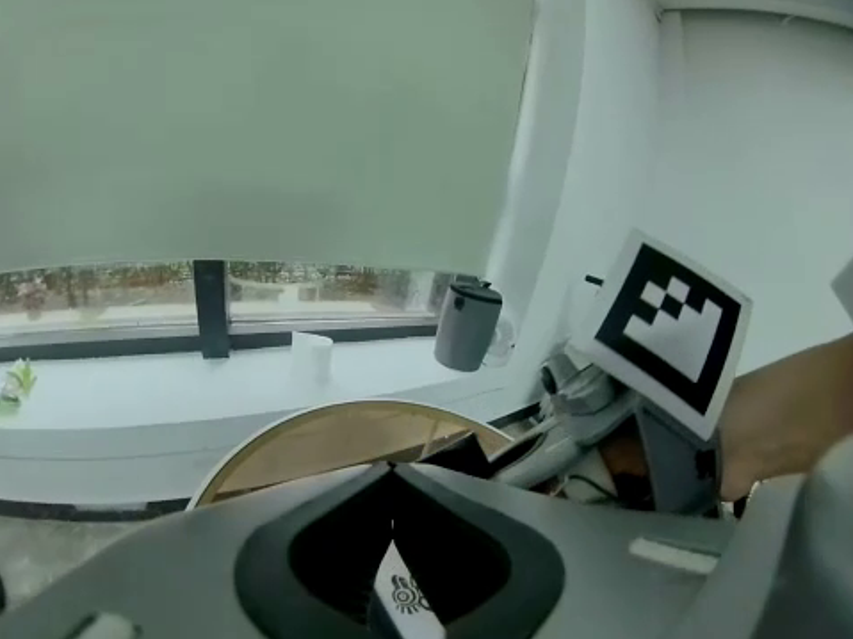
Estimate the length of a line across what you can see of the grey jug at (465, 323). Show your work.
Real size ≈ 19.2 cm
Edge pixels: (441, 317), (496, 331)
Apparent size = sqrt((496 - 441)^2 + (331 - 317)^2) = 57 px
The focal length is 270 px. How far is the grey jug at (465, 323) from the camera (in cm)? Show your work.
Depth = focal length * real size / apparent size = 270 * 19.2 / 57 = 90.9 cm
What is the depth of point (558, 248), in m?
0.83
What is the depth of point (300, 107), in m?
0.49
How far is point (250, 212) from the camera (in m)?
0.55
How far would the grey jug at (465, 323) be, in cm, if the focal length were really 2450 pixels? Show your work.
Depth = focal length * real size / apparent size = 2450 * 19.2 / 57 = 825.3 cm
